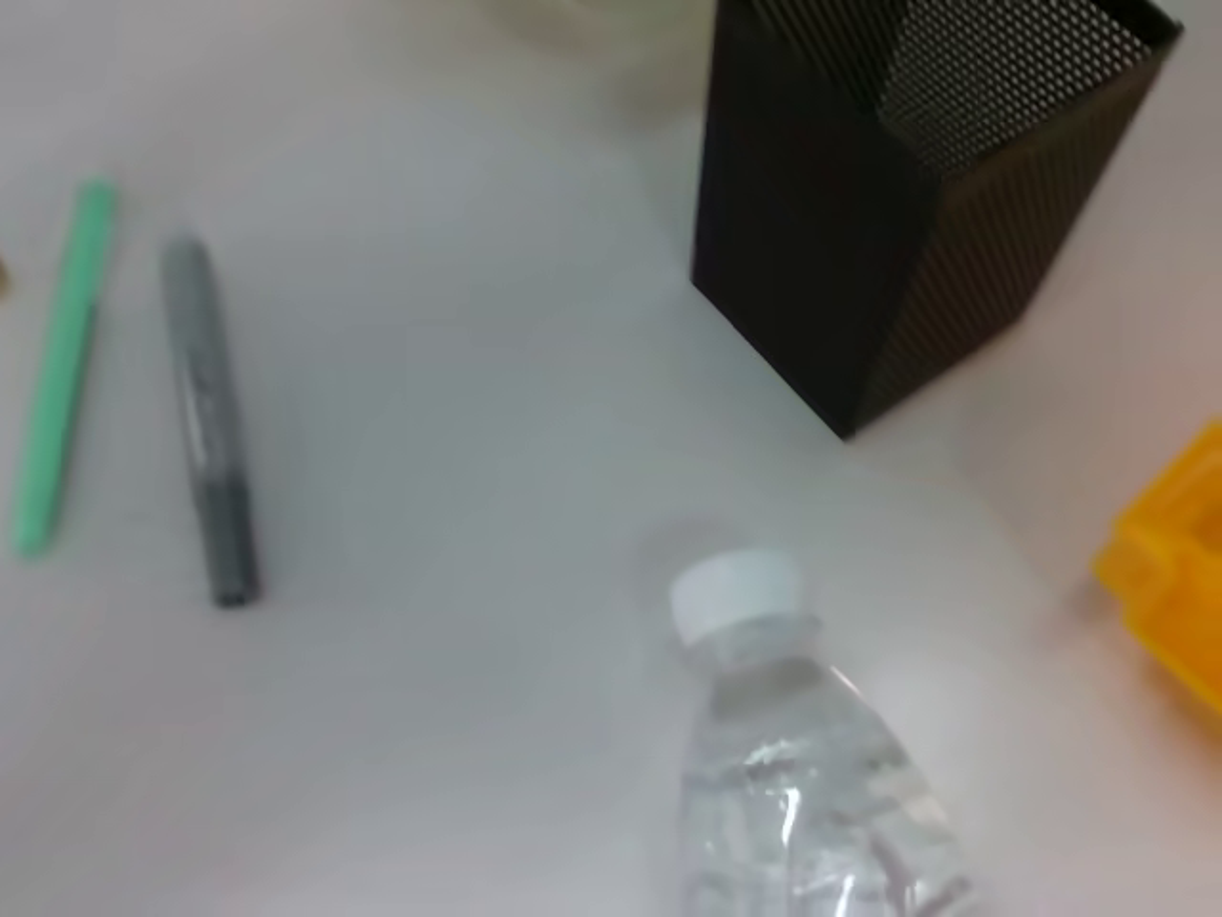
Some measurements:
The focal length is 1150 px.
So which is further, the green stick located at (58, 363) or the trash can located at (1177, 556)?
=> The green stick.
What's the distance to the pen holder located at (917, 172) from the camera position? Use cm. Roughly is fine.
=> 23 cm.
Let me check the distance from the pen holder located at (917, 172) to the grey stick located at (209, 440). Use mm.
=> 195 mm.
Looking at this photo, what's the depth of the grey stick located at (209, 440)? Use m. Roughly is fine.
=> 0.31 m.
